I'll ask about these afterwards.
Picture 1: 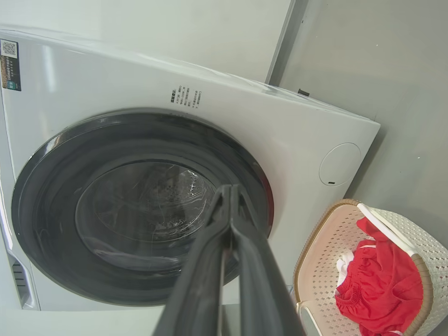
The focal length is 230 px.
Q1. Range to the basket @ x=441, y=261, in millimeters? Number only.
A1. 286

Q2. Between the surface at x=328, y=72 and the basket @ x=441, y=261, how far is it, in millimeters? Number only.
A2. 637

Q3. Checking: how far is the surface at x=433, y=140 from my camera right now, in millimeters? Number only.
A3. 405

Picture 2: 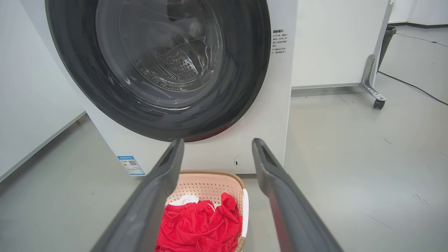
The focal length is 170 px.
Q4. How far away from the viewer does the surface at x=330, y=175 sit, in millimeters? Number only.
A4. 603

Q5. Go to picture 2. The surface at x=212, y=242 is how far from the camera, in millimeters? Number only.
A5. 429

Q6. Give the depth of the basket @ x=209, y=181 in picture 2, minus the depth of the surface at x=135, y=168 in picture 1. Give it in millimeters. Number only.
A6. 69

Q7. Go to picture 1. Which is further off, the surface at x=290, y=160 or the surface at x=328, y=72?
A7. surface at x=328, y=72

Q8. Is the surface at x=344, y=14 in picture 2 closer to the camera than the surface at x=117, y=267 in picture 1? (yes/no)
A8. No.

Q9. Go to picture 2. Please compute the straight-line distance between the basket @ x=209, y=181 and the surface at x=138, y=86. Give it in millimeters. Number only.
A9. 341

